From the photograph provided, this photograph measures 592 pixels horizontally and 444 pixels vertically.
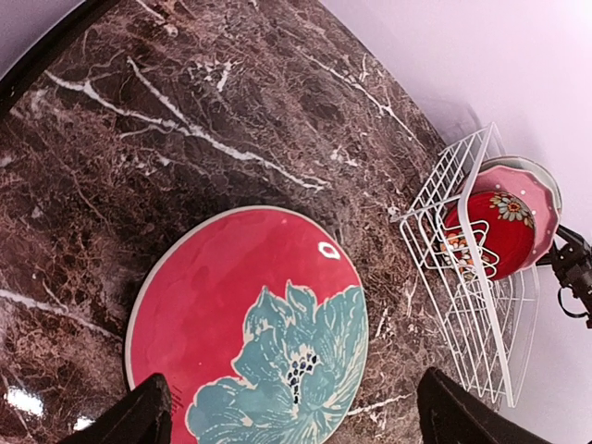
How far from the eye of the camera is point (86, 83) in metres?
0.197

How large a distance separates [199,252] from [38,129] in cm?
15.2

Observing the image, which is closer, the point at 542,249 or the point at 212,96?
the point at 212,96

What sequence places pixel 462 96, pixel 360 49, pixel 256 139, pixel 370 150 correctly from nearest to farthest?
pixel 256 139
pixel 370 150
pixel 360 49
pixel 462 96

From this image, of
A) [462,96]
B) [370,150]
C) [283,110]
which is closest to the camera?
[283,110]

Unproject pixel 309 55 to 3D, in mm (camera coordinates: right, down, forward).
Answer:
(27, -208, 355)

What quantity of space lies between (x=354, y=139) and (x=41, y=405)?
1.343 feet

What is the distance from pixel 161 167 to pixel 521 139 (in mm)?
644

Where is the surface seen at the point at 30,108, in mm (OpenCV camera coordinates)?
(-189, -84, 168)

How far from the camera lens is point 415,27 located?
0.409m

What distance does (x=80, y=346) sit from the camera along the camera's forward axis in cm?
17.2

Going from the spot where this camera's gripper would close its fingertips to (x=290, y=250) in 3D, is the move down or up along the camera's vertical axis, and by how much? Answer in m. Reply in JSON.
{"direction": "up", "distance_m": 0.032}

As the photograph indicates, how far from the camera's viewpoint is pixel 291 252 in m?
0.257

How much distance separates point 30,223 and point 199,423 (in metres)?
0.180

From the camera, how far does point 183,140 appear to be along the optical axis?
0.799ft

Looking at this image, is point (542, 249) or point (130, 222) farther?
point (542, 249)

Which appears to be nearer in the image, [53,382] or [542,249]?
[53,382]

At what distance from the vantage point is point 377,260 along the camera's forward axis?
36.6 cm

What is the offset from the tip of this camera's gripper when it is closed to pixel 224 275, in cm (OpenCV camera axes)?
(-4.8, -1.7, 12.9)

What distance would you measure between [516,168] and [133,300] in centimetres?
49.3

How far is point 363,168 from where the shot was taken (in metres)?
0.377

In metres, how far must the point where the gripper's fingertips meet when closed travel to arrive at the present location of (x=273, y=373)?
0.158

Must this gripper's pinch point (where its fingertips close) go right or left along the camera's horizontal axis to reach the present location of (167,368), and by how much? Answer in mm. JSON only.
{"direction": "left", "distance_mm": 81}

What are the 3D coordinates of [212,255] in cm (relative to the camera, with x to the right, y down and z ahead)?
(-5.1, 2.2, 21.2)

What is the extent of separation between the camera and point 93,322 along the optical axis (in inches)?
7.12

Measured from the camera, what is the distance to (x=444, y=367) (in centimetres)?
44.2

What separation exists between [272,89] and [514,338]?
98.1cm
